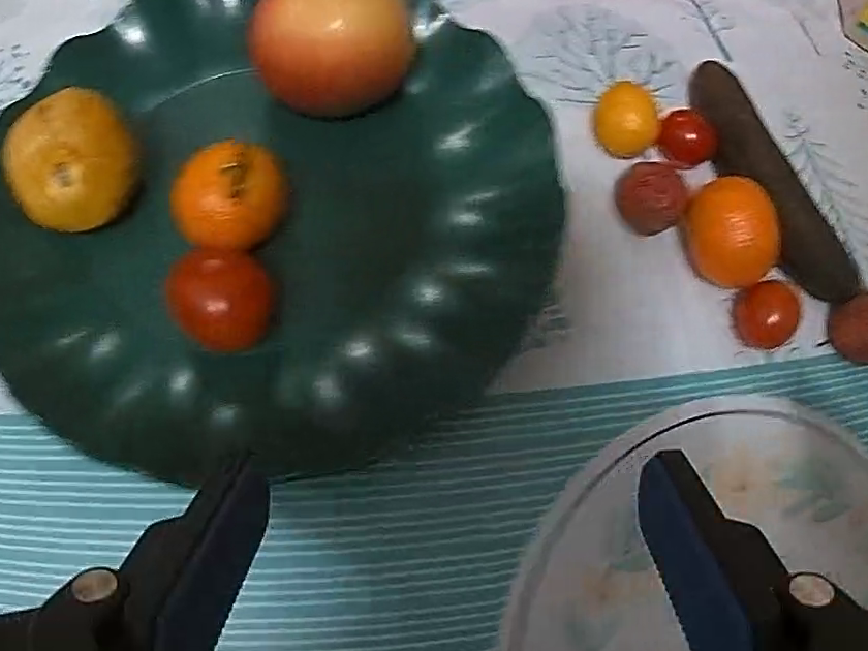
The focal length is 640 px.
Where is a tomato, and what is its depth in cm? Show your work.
Position in the image: (222, 299)
Endpoints: (217, 350), (221, 250)
Size in the image = sqrt((221 - 217)^2 + (350 - 250)^2) = 100 px
True size: about 3.3 cm
Distance from the camera = focal length * true size / size in the image = 640 * 3.3 / 100 = 21.1 cm
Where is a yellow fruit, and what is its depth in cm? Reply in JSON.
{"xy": [67, 154], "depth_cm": 19.4}
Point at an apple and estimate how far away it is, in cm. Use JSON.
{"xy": [332, 47], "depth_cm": 22.5}
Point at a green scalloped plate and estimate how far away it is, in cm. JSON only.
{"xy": [411, 256], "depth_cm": 24.1}
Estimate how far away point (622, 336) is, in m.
0.244
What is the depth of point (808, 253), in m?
0.247
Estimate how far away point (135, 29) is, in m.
0.260
